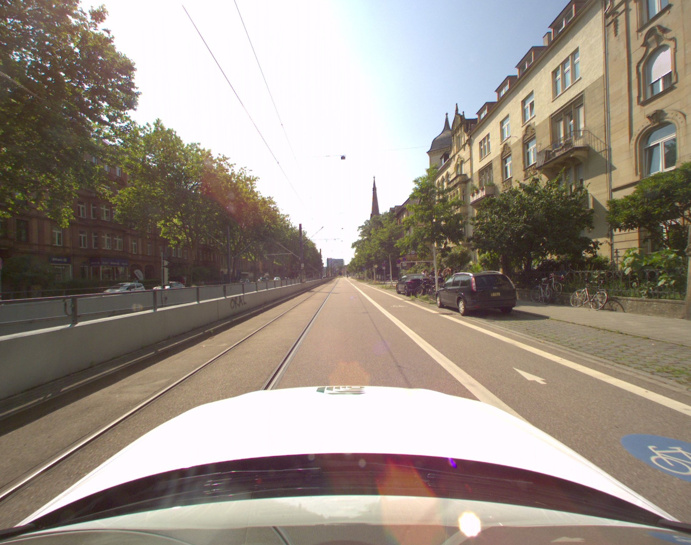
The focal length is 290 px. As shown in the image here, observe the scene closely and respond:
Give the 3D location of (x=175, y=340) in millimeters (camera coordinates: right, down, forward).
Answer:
(-3903, 1542, 6618)

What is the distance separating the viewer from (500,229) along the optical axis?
15346 mm

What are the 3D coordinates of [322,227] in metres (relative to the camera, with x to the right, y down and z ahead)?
(-2.49, -4.79, 31.47)

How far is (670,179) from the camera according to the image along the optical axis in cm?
1083

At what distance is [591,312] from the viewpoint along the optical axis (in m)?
9.54

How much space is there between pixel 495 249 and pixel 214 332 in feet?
45.2

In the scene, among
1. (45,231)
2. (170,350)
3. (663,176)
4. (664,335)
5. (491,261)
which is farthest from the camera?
(45,231)

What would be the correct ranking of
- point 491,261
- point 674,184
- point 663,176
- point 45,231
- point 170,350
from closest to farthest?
1. point 170,350
2. point 674,184
3. point 663,176
4. point 491,261
5. point 45,231

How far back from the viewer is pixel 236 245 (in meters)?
54.7

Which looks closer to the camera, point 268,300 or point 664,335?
point 664,335

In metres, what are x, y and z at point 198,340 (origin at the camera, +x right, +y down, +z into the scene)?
(-3.62, 1.66, 7.14)

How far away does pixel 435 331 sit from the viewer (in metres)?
7.88

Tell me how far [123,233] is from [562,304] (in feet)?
163

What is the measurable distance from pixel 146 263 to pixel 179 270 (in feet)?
33.0

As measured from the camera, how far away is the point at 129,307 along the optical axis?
53.4 feet

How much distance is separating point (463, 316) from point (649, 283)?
5090mm

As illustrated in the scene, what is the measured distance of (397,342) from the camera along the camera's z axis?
6.66m

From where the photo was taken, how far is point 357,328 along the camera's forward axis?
857cm

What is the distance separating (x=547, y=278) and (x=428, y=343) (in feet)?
31.0

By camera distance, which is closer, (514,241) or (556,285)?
(556,285)

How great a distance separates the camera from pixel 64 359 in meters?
4.16

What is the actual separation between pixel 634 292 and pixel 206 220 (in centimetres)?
4290

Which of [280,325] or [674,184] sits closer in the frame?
[280,325]
